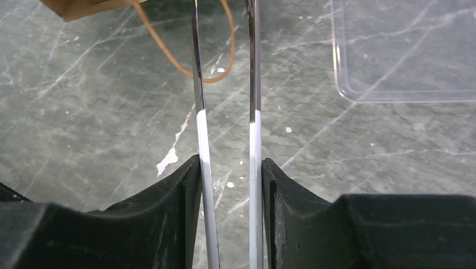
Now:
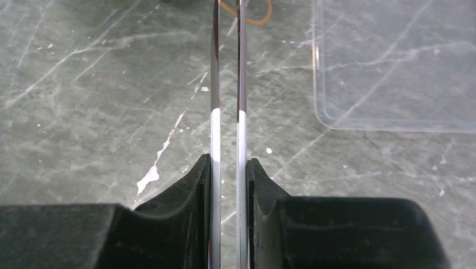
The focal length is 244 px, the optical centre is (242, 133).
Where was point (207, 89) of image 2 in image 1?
[223, 70]
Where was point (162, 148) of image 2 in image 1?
[180, 130]
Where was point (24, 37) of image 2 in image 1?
[54, 32]
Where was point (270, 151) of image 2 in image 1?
[289, 130]
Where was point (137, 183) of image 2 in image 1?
[157, 165]
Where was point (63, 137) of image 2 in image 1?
[88, 122]
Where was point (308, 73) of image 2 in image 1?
[328, 47]
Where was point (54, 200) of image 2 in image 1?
[81, 182]
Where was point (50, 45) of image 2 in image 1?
[76, 38]
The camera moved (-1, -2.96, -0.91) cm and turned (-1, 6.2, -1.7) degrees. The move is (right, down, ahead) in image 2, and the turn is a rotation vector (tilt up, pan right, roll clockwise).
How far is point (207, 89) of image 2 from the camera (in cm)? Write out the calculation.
Match in image 1: (223, 70)
Lens distortion: small
With the camera's turn undone = (223, 70) rotated by (1, -6.2, 1.7) degrees = (198, 64)
Disparity in y = 64 - 89 = -25 px
Pixels from centre = 64 - 133 = -69 px
Depth = (focal length · move down - pixels from centre · move ahead) / disparity = (244 · (-2.96) - (-69) · (-0.91)) / (-25) = (-722.24 - 62.79) / (-25) = -785.03 / (-25) = 31.4 cm
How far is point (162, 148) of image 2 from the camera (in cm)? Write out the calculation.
Match in image 1: (180, 130)
Lens distortion: small
With the camera's turn undone = (180, 130) rotated by (1, -6.2, 1.7) degrees = (151, 123)
Disparity in y = 123 - 148 = -25 px
Pixels from centre = 123 - 133 = -10 px
Depth = (focal length · move down - pixels from centre · move ahead) / disparity = (244 · (-2.96) - (-10) · (-0.91)) / (-25) = (-722.24 - 9.1) / (-25) = -731.34 / (-25) = 29.3 cm
